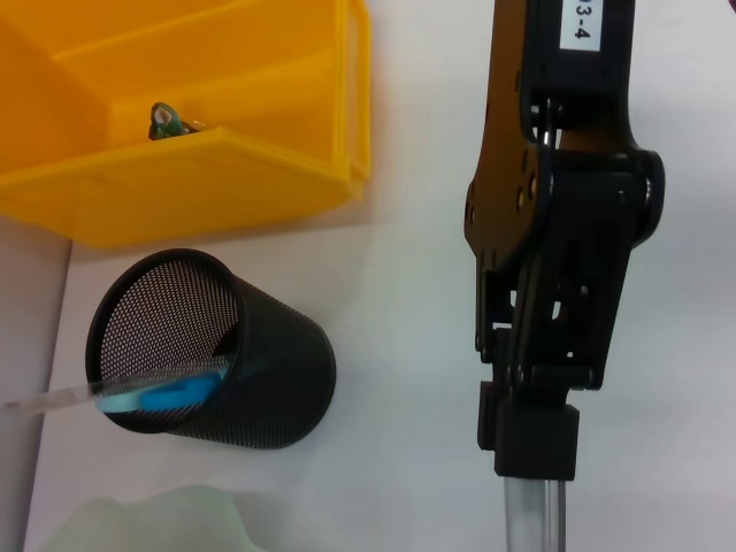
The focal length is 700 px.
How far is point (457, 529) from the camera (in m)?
0.341
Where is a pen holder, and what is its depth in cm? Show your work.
Location: (177, 311)
Opposite edges: (90, 330), (334, 364)
Apparent size = √((334 − 90)² + (364 − 330)²) = 246 px
True size ≈ 12.6 cm
Depth = focal length × true size / apparent size = 700 × 12.6 / 246 = 35.9 cm
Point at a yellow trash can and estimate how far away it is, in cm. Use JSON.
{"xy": [271, 74], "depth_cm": 46.8}
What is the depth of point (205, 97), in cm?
48.5
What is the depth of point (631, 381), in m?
0.333
